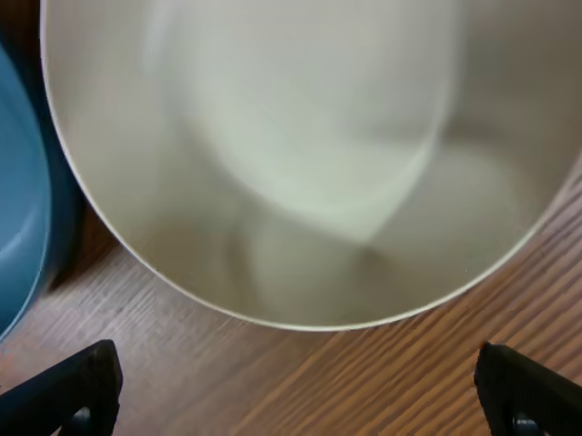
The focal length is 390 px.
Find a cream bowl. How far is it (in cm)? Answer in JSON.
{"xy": [324, 158], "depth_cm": 19.5}
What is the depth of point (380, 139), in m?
0.19
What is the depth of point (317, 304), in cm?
17.1
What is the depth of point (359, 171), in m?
0.20
